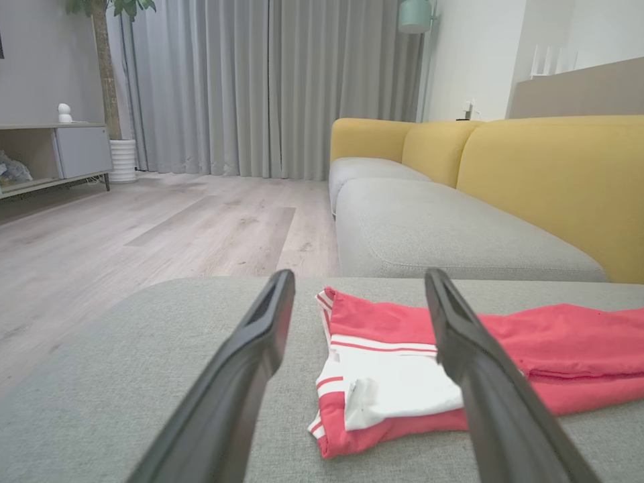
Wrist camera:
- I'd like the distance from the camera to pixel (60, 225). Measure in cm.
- The camera is 186.7 cm from pixel (60, 225).
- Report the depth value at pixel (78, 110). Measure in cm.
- 280.6 cm from the camera.
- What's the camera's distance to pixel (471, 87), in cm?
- It's 216.2 cm away.
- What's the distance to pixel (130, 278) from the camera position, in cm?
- I'd say 129.0 cm.
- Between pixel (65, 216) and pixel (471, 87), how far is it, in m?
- Looks like 2.656 m.
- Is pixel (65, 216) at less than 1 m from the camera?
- no
